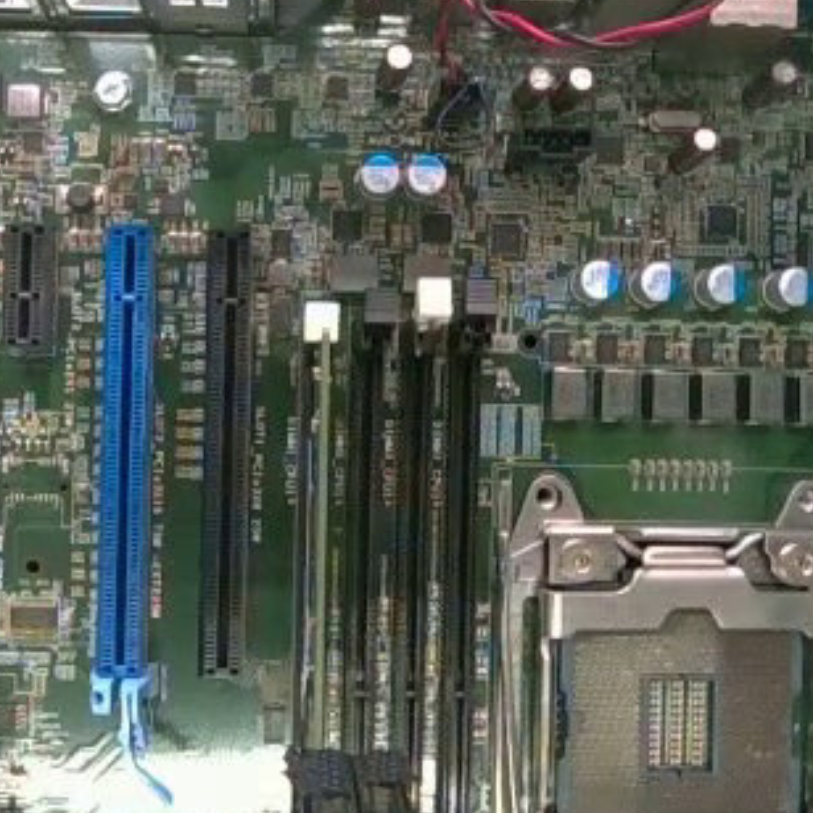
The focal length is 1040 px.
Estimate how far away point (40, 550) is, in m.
0.218
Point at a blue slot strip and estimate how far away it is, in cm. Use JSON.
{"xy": [128, 352], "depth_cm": 21.3}
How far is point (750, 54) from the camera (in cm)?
20.8
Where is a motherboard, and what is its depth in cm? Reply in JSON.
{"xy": [122, 410], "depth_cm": 21.1}
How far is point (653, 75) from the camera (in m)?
0.223
